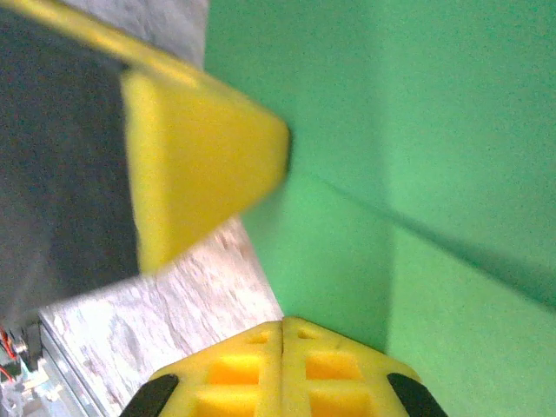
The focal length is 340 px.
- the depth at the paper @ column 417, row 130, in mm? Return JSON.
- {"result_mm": 62}
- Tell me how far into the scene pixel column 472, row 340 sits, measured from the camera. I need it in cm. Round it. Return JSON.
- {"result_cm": 6}
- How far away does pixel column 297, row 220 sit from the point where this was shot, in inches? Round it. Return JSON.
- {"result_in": 3}
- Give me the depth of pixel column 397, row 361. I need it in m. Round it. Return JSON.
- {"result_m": 0.07}
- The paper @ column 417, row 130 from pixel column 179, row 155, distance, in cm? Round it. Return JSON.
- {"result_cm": 4}
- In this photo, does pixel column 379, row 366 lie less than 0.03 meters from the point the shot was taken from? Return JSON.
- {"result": false}
